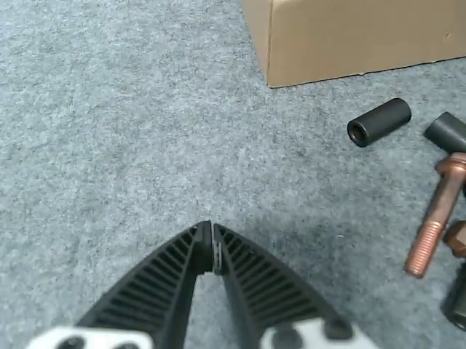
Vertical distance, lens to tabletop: 17.8 cm
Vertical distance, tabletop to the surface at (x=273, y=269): 7.6 cm
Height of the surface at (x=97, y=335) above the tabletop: 9.9 cm
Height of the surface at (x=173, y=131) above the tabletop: 0.0 cm
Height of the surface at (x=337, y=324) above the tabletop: 9.1 cm
